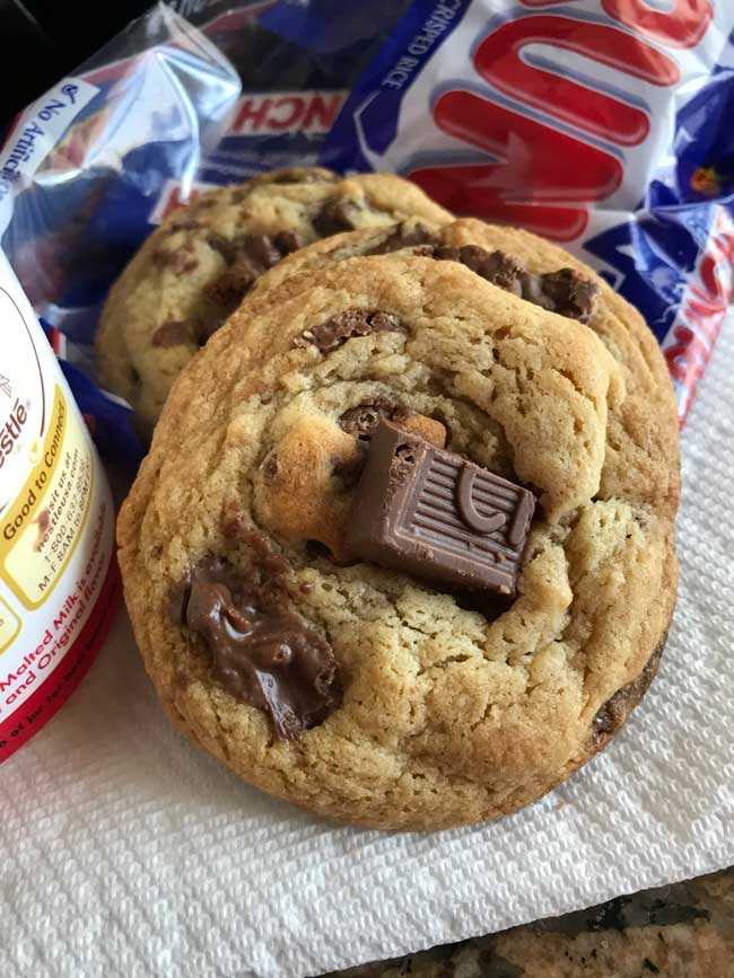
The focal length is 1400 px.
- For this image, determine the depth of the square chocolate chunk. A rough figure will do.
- About 0.20 metres.
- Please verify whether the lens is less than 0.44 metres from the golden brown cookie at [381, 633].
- Yes.
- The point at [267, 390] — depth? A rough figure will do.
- About 0.21 metres.
